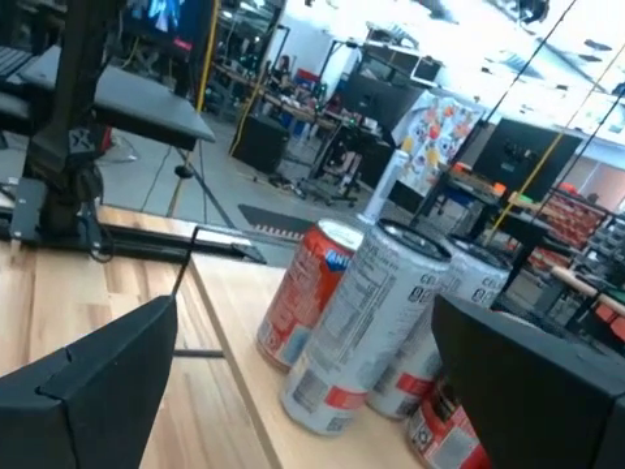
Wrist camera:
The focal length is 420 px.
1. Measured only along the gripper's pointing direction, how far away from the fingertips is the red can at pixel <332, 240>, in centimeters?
Approximately 20.3cm.
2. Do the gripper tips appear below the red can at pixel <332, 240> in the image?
Yes.
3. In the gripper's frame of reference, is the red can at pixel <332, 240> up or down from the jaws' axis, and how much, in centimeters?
Move 5.9cm down.
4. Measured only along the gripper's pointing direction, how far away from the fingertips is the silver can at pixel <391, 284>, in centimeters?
Approximately 13.6cm.
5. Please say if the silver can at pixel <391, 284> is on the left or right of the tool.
Right, I think.
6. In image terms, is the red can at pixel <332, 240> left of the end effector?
no
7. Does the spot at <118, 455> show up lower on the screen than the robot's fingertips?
Yes.
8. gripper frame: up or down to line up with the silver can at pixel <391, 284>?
It's down.
